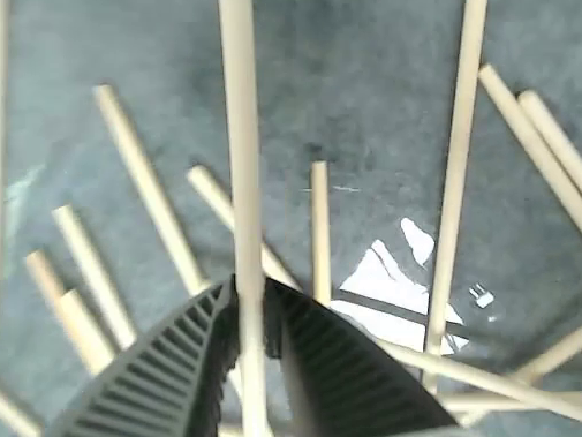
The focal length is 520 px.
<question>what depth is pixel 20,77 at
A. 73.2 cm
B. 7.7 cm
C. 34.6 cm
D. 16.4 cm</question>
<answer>D. 16.4 cm</answer>
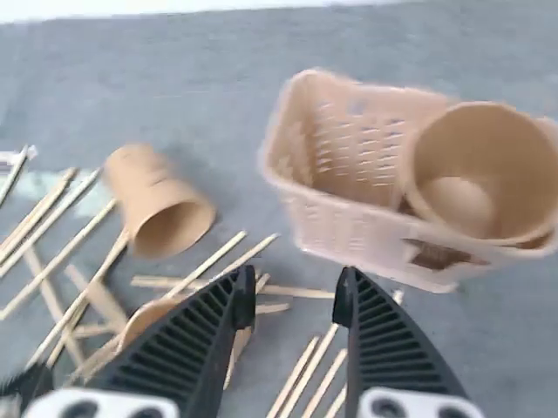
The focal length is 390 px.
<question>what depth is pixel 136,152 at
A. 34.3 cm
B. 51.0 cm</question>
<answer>A. 34.3 cm</answer>
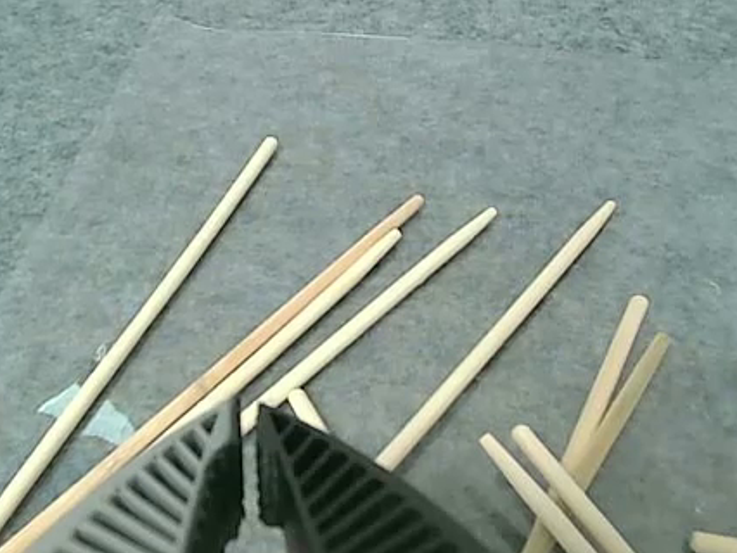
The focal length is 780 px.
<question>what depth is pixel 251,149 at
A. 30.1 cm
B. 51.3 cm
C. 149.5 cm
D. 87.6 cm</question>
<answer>A. 30.1 cm</answer>
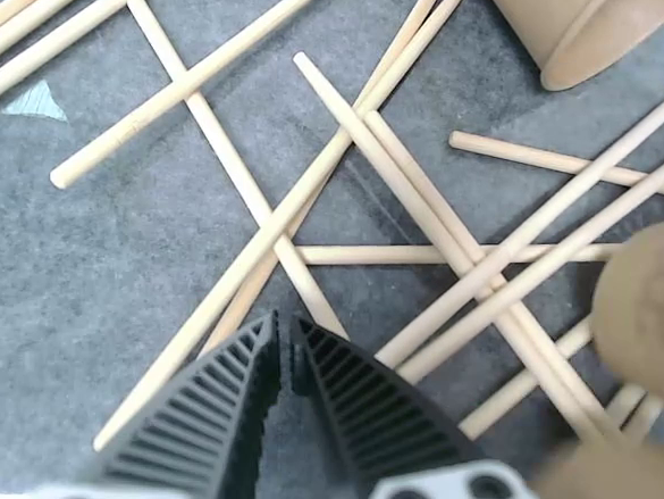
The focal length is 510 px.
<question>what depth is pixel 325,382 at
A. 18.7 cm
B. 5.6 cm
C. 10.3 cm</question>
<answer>C. 10.3 cm</answer>
